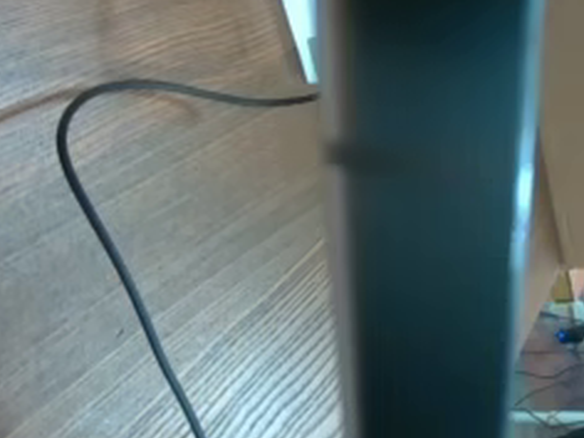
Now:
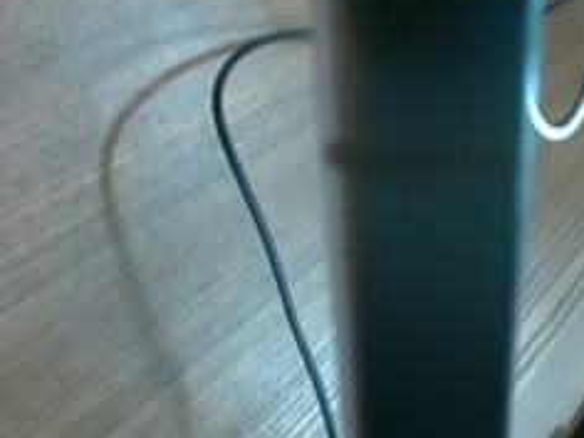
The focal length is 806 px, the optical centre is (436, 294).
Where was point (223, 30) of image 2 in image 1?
[57, 81]
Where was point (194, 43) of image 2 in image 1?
[26, 93]
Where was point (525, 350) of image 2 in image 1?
hidden
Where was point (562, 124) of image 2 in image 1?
hidden
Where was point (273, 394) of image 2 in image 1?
out of view
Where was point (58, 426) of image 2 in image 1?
out of view
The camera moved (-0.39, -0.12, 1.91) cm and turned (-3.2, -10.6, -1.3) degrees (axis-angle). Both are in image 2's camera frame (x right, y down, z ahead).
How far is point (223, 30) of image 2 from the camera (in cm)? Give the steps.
Same point in image 1: (57, 81)
Lens distortion: small
Without the rotation = (57, 81) rotated by (3.2, 10.6, 1.3) degrees = (227, 41)
Parallax in y = 41 − 30 = 11 px
Pixels from centre = 41 − 294 = -253 px
Depth = (focal length × move down − pixels from centre × move ahead) ÷ parallax = (806 × (-0.12) − (-253) × 1.91) ÷ 11 = (-96.72 − (-483.23)) ÷ 11 = 386.51 ÷ 11 = 35.1 cm
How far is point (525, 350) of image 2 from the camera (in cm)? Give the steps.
Same point in image 1: hidden, so can't triangulate
Depth ≈ 57.8 cm
